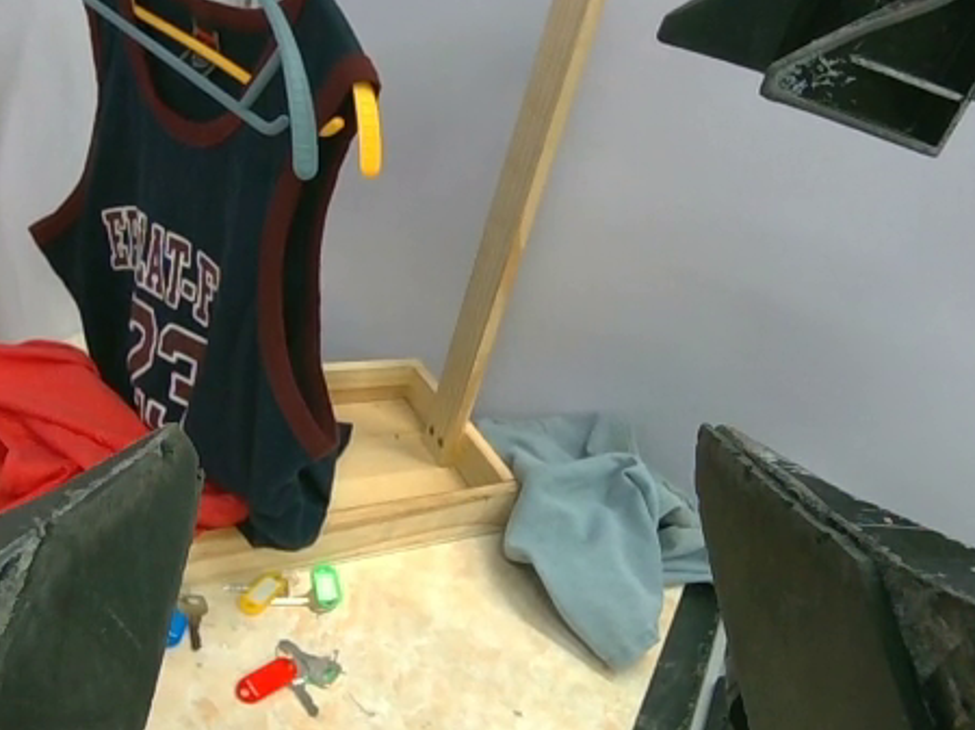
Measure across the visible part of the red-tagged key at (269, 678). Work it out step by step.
Physical span ≈ 4.9 cm
Opposite edges: (237, 697), (296, 664)
Span in pixels = √((296 − 237)² + (697 − 664)²) = 68 px
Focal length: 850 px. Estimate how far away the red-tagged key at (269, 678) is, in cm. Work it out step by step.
Depth = focal length × physical span / span in pixels = 850 × 4.9 / 68 = 61.2 cm
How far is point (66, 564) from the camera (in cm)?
9.8
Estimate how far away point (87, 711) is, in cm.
10.3
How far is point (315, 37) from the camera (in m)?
0.478
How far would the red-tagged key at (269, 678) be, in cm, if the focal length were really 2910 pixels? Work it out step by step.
Depth = focal length × physical span / span in pixels = 2910 × 4.9 / 68 = 209.7 cm
